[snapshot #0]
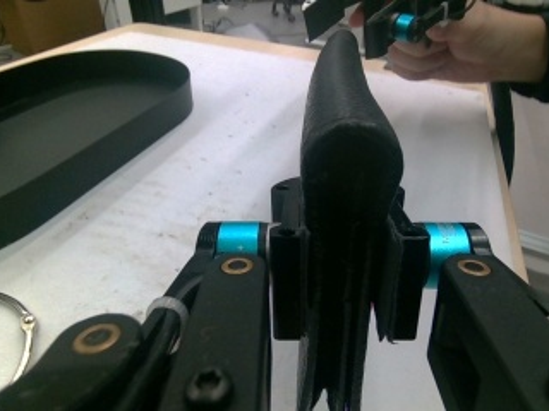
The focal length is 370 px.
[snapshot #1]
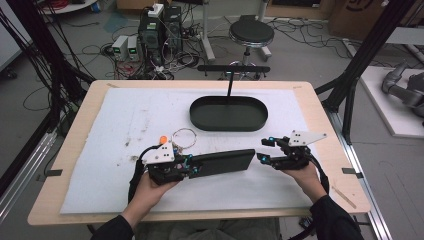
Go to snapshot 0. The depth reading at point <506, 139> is 36.7 cm.
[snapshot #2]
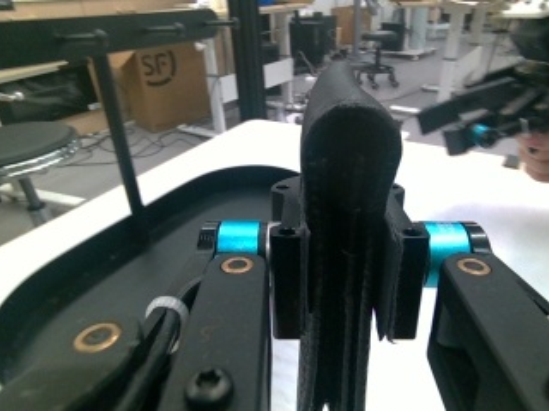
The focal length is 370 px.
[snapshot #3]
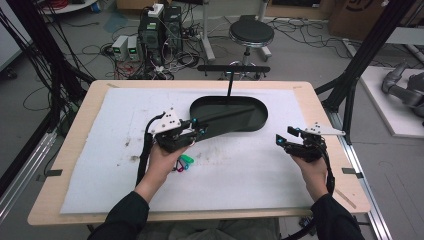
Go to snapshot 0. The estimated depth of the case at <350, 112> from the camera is 7.5 cm.
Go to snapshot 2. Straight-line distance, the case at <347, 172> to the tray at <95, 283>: 29.9 cm.
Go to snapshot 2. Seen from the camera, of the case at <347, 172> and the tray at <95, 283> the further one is the tray.
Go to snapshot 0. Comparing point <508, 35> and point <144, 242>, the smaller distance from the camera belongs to point <144, 242>.
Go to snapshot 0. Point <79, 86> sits 39.6 cm from the camera.
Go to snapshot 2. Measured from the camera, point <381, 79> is 344.9 cm away.
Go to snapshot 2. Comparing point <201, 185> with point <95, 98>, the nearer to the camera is point <201, 185>.
